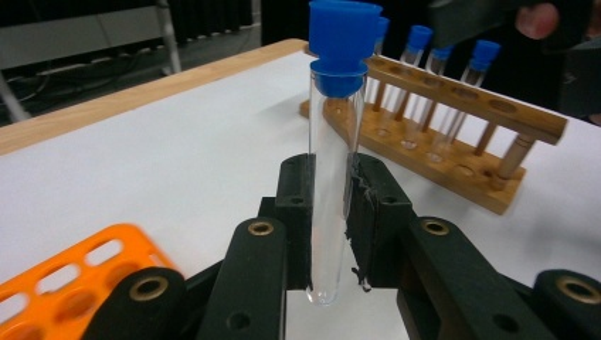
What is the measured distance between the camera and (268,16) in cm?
143.6

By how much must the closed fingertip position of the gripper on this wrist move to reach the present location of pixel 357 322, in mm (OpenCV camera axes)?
(27, 89, 81)

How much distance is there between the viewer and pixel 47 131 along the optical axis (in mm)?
357

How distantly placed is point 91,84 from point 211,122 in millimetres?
1735

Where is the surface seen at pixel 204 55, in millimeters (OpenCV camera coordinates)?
(-646, -773, 2068)

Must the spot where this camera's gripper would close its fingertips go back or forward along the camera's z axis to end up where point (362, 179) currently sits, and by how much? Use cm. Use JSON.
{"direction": "back", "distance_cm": 2.7}

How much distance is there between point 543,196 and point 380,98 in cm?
19.2

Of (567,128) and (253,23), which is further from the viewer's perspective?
(253,23)

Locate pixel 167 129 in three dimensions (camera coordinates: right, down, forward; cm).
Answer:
(-14.8, -4.6, 34.2)

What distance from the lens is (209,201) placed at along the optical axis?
10.39 inches

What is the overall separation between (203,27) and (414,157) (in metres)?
2.320

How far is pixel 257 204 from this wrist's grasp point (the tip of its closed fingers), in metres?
0.160

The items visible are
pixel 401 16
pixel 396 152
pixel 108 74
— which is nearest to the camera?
pixel 396 152

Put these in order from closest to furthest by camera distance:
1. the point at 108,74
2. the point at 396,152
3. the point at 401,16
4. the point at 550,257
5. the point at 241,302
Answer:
the point at 241,302 < the point at 550,257 < the point at 396,152 < the point at 401,16 < the point at 108,74

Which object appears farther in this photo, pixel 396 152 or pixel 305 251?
pixel 396 152

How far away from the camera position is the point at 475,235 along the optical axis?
0.832ft

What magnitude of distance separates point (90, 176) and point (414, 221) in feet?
0.984

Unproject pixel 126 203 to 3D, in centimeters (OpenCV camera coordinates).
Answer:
(-14.6, 2.8, 25.7)

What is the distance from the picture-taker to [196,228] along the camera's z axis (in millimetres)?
242

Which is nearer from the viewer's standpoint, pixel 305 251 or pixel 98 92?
pixel 305 251

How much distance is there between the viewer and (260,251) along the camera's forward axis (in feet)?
0.206

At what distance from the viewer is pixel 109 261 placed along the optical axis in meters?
0.165

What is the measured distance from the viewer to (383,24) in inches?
10.82

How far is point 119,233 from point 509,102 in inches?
11.95

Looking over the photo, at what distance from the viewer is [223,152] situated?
0.316m

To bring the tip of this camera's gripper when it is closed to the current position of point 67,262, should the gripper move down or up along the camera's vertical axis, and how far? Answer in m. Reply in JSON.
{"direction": "down", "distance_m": 0.042}

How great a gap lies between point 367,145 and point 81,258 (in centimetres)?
26.4
